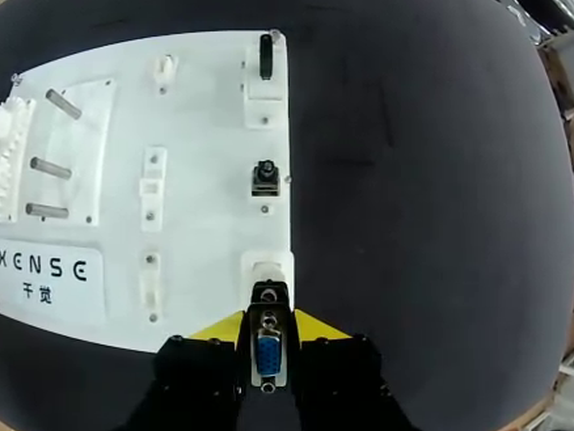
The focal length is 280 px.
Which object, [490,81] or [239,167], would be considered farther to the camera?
[490,81]

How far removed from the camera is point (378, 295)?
0.199 meters

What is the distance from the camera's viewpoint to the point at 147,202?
17.2 cm

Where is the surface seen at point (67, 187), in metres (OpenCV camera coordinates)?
(-0.165, -0.021, 0.160)

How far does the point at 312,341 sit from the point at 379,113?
0.625 ft

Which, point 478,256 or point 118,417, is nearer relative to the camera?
point 118,417

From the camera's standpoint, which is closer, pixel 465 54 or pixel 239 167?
pixel 239 167

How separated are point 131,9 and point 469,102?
0.362m

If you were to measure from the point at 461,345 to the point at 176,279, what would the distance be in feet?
0.850

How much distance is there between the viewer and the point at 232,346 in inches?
3.10

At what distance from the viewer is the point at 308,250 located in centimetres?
19.4

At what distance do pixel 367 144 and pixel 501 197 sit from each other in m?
0.163

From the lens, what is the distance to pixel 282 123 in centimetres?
18.8

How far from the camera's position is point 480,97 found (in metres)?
0.229

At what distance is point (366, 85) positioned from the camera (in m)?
0.211

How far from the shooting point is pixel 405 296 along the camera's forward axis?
7.94 inches

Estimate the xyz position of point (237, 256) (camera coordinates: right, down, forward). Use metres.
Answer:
(-0.032, 0.027, 0.180)
